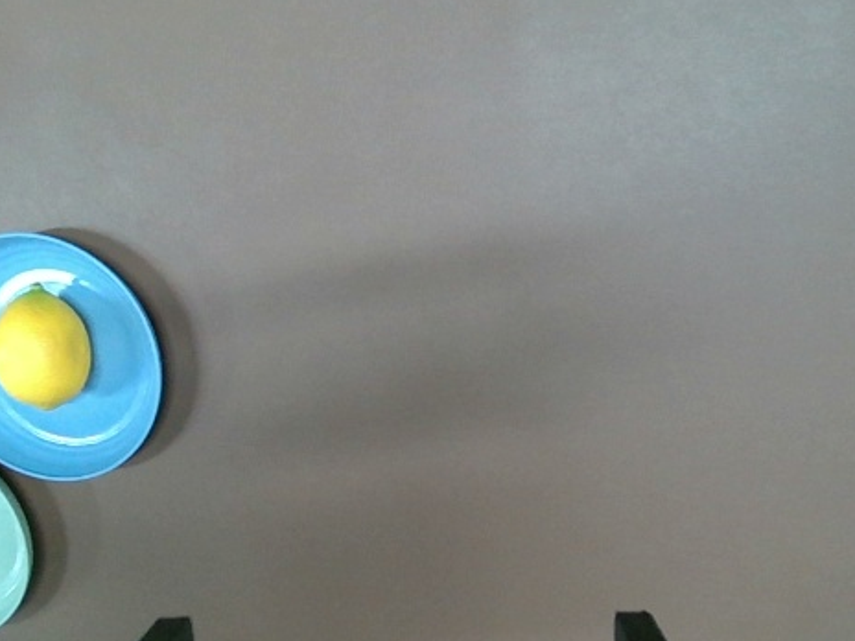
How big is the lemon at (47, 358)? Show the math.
Physical size ≈ 7.6 cm
Edges: (2, 313), (80, 391)
Apparent size = √((80 - 2)² + (391 - 313)²) = 110 px
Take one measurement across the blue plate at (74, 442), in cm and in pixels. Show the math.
Physical size ≈ 19.8 cm
Edges: (42, 234), (42, 477)
Apparent size = 477 - 234 = 243 px
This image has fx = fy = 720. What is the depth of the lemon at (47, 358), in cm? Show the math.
Depth = focal length · physical size / apparent size = 720 · 7.6 / 110 = 49.7 cm
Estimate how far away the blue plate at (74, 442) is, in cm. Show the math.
Depth = focal length · physical size / apparent size = 720 · 19.8 / 243 = 58.7 cm
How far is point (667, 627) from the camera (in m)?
0.56
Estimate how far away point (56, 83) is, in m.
0.51
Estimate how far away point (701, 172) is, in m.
0.47
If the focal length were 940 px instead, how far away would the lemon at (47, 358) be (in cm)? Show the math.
Depth = focal length · physical size / apparent size = 940 · 7.6 / 110 = 64.9 cm
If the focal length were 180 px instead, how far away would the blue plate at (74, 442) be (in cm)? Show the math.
Depth = focal length · physical size / apparent size = 180 · 19.8 / 243 = 14.7 cm
